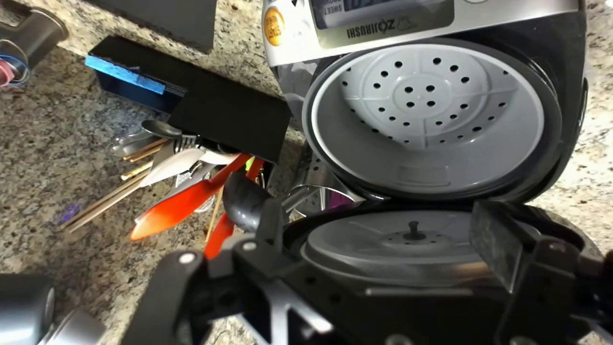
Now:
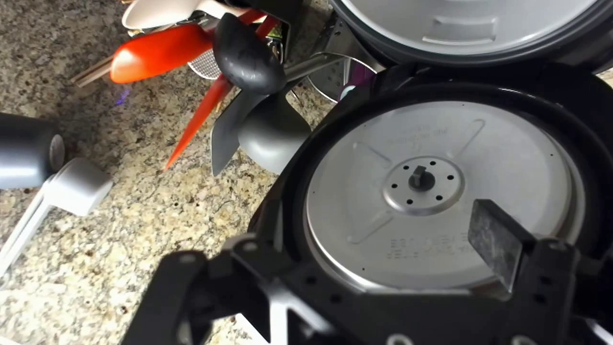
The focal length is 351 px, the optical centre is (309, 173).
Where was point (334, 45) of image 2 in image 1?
[313, 178]
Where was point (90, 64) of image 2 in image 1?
[81, 209]
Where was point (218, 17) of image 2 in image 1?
[213, 163]
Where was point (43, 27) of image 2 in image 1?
[33, 176]
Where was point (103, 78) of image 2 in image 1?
[94, 220]
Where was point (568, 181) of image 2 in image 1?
hidden
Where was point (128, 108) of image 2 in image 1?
[119, 248]
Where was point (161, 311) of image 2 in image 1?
on the gripper
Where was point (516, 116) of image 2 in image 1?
hidden
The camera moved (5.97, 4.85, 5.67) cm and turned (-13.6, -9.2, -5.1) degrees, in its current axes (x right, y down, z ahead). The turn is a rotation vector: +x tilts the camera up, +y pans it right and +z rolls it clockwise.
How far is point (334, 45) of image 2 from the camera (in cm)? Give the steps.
Match in image 1: (313, 178)
Lens distortion: small
Without the rotation = (313, 178) rotated by (13.6, 9.2, 5.1) degrees = (374, 96)
Shift in y = 96 − 45 = 51 px
Pixels from centre = 96 − 173 = -77 px
Depth = (focal length × move down − pixels from centre × move ahead) ÷ shift = (351 × 4.85 − (-77) × 5.67) ÷ 51 = (1702.35 − (-436.59)) ÷ 51 = 2138.94 ÷ 51 = 41.9 cm
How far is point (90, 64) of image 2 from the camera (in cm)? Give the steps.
Match in image 1: (81, 209)
Lens distortion: small
Without the rotation = (81, 209) rotated by (13.6, 9.2, 5.1) degrees = (154, 109)
Shift in x = 154 − 90 = 64 px
Pixels from centre = 154 − 309 = -155 px
Depth = (focal length × move right − pixels from centre × move ahead) ÷ shift = (351 × 5.97 − (-155) × 5.67) ÷ 64 = (2095.47 − (-878.85)) ÷ 64 = 2974.32 ÷ 64 = 46.5 cm
